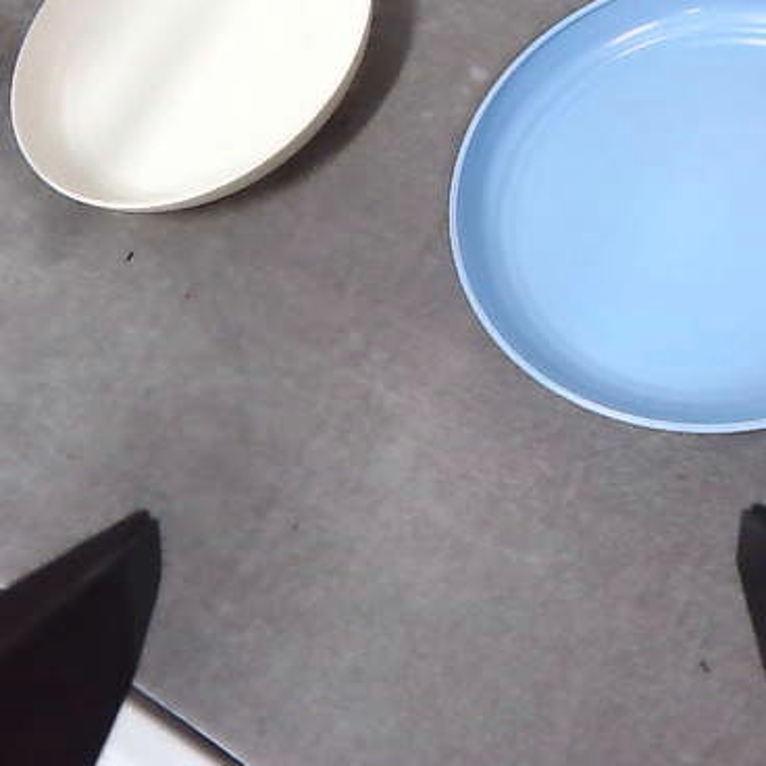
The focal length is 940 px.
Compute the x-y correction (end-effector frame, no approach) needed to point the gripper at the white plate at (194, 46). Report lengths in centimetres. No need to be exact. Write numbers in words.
Left thirteen centimetres, up two centimetres.
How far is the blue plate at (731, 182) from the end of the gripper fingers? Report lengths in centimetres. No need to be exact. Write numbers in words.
Twenty-nine centimetres.
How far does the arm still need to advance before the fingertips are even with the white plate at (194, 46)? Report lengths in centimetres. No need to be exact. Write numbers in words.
Forty-one centimetres.
